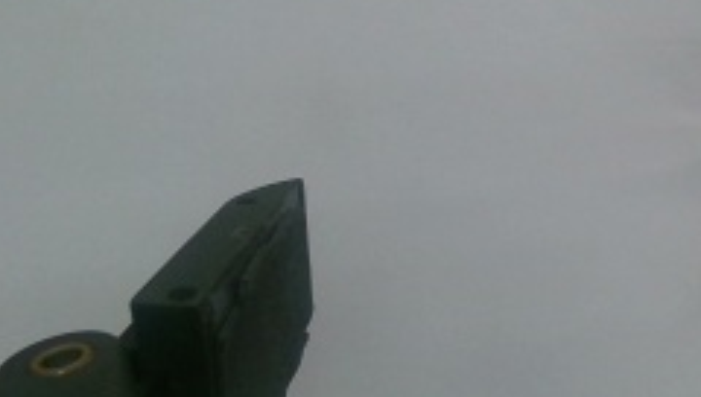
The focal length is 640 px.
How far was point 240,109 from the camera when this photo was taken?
0.258 metres

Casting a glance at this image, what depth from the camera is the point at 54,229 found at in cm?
21.6

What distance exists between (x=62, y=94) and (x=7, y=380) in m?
0.213

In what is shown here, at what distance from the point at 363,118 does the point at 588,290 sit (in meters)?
0.111

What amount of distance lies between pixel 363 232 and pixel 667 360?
108 millimetres

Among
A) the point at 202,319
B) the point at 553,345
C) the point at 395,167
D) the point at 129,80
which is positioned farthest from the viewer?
the point at 129,80

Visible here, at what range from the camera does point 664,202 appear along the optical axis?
0.758 ft

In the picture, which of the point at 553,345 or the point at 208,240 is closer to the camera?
the point at 208,240

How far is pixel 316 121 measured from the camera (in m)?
0.255

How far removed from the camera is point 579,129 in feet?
0.847

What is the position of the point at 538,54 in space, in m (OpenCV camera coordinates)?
(0.090, -0.069, 0.293)

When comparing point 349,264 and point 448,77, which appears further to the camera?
point 448,77

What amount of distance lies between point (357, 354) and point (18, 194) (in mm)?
124

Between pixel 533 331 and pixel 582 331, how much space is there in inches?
0.65

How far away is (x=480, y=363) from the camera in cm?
18.5

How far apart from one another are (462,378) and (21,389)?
137 millimetres

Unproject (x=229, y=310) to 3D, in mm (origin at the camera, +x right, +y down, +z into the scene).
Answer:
(-13, 12, 73)

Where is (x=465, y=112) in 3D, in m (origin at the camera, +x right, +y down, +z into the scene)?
(0.049, -0.036, 0.263)

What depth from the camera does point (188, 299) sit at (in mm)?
71

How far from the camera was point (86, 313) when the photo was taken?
0.643ft

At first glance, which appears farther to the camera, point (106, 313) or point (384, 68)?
point (384, 68)

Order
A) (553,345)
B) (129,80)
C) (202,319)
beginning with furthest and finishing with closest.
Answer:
1. (129,80)
2. (553,345)
3. (202,319)

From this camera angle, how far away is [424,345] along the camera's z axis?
7.46 inches
